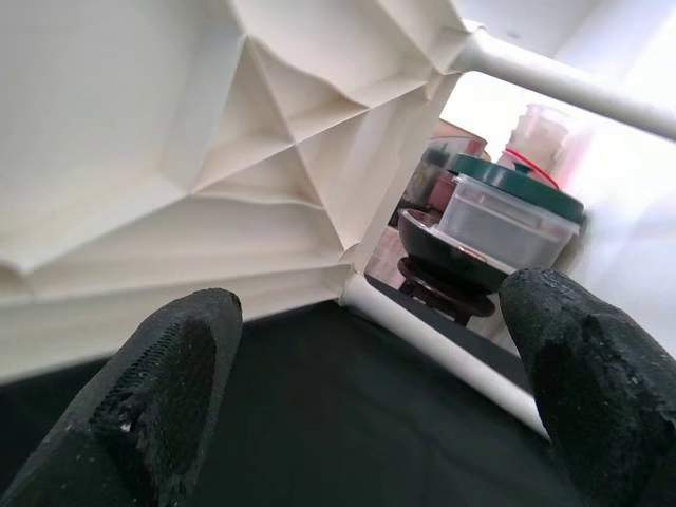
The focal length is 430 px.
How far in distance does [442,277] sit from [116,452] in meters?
1.063

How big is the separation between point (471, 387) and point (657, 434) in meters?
0.489

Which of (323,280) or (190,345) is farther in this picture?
(323,280)

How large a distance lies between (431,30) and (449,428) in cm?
36.6

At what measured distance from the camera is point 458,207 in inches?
38.73

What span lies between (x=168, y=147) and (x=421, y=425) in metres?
0.327

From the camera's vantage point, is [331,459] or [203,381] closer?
[203,381]

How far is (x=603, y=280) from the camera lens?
29.04 inches

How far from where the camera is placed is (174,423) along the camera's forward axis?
6.9cm

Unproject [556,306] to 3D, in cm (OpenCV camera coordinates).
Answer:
(4.1, 1.1, 8.0)

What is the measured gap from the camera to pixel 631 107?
42.1 centimetres

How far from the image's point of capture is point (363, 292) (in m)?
0.550

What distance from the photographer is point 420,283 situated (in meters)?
1.091

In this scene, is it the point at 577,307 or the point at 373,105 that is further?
the point at 373,105

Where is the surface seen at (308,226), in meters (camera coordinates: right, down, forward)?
(-0.027, -0.021, 0.398)

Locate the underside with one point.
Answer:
[210,158]

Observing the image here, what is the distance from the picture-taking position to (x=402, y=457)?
13.61 inches

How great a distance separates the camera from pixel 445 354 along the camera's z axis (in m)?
0.520
